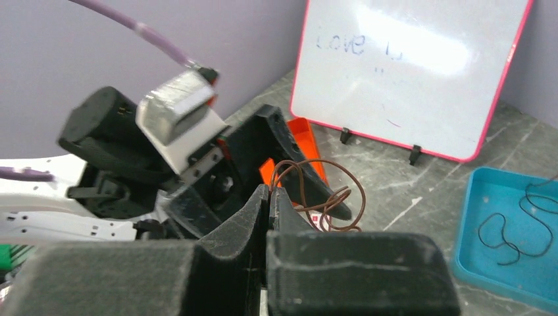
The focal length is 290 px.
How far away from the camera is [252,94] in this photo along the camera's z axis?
83.9 cm

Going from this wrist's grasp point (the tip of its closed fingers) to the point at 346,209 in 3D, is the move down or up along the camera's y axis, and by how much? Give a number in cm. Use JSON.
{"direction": "down", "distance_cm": 2.8}

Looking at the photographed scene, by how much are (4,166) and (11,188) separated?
2.5 cm

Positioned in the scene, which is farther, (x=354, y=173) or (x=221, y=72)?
(x=221, y=72)

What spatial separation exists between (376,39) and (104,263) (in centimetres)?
63.5

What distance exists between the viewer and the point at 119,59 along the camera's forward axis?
588 millimetres

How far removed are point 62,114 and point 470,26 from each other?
797mm

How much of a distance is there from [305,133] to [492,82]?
0.378 m

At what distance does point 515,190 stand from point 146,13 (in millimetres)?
767

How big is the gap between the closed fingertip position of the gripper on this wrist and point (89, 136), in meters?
0.167

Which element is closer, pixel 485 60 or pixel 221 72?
pixel 485 60

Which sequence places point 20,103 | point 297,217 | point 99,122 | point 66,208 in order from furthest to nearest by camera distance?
point 20,103, point 66,208, point 99,122, point 297,217

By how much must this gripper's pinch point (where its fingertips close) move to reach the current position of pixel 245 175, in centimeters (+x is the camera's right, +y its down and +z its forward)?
(-2.8, -0.2, 9.8)

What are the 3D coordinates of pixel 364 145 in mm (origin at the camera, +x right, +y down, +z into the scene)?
(178, -26, 636)

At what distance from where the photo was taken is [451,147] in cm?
51.6

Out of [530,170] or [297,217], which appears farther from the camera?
[530,170]

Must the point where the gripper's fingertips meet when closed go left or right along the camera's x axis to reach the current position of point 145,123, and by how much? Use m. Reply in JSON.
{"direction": "left", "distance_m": 0.089}

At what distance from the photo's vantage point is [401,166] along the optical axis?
1.919ft

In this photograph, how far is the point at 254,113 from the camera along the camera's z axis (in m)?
0.248

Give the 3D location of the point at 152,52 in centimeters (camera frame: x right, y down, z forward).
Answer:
(-28.7, -22.7, 61.7)

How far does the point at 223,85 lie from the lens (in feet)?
2.512

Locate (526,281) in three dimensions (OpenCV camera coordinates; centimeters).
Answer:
(36.6, 18.9, 42.8)

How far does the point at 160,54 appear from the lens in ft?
2.067

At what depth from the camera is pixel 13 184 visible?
0.973 feet

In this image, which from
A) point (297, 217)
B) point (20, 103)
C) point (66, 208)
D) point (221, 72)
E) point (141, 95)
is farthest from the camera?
point (221, 72)

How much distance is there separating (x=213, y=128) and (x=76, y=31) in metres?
0.484

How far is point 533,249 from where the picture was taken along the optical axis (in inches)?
17.53
